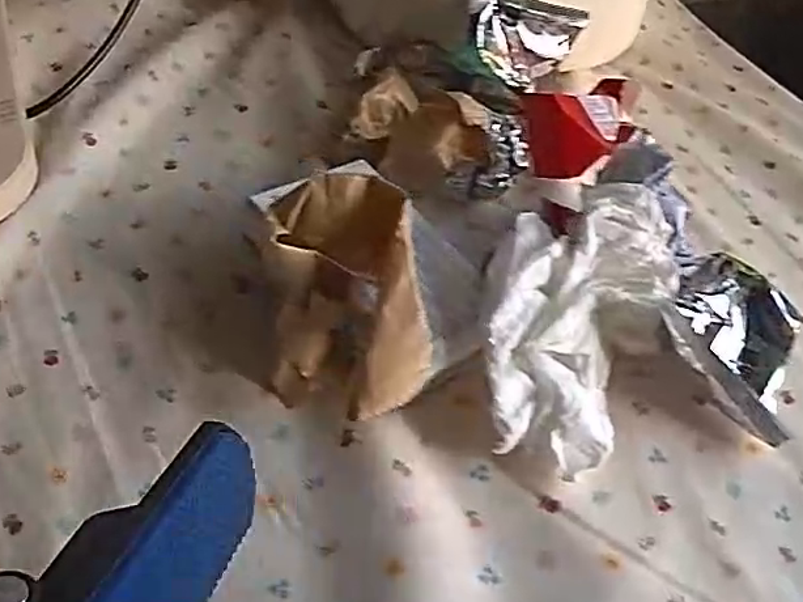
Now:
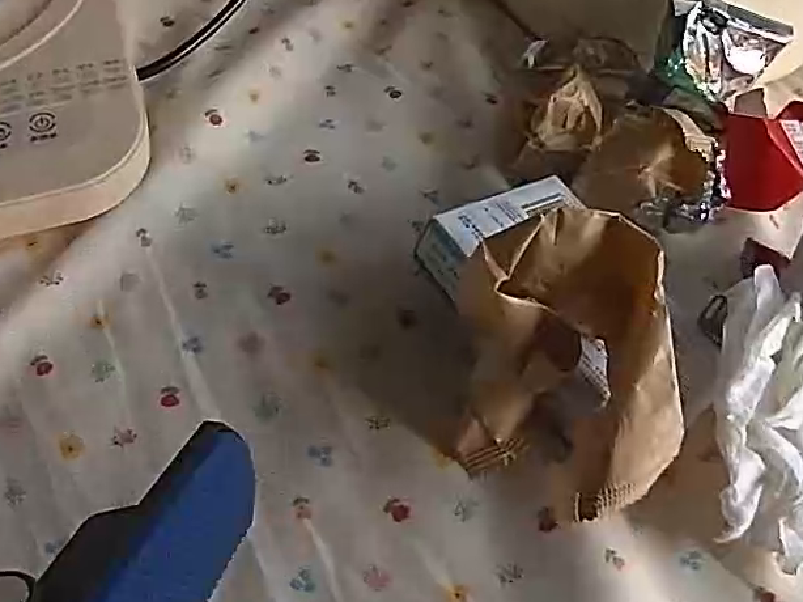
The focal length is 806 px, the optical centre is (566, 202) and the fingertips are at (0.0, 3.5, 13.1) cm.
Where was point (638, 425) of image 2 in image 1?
[388, 339]
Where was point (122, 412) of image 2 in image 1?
[14, 372]
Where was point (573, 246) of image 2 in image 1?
[340, 204]
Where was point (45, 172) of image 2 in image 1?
out of view
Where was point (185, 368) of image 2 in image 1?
[63, 335]
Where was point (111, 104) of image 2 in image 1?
[6, 133]
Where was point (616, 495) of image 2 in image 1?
[376, 400]
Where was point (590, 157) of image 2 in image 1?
[393, 141]
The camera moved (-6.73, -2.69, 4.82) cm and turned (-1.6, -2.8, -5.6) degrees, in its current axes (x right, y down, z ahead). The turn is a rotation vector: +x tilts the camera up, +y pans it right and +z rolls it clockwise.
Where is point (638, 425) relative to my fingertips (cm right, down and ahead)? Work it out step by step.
Same point in image 1: (388, 339)
Lens distortion: small
Corrected for the turn = (388, 339) rotated by (1.6, 2.8, 5.6) degrees = (418, 299)
Disparity in x = 418 - 638 = -220 px
Pixels from centre = 418 - 566 = -148 px
Depth = (focal length * move right - pixels from centre * move ahead) / disparity = (806 * (-6.73) - (-148) * 4.82) / (-220) = (-5424.38 - (-713.36)) / (-220) = -4711.02 / (-220) = 21.4 cm
Right of the camera ~ 2.0 cm
Down from the camera ~ 6.1 cm
Offset = (right, down, depth) - fingertips = (2.0, 6.1, 21.4) - (0.0, 3.5, 13.1) = (2.0, 2.6, 8.3) cm
If I closed now, would that point be between the fingertips? no
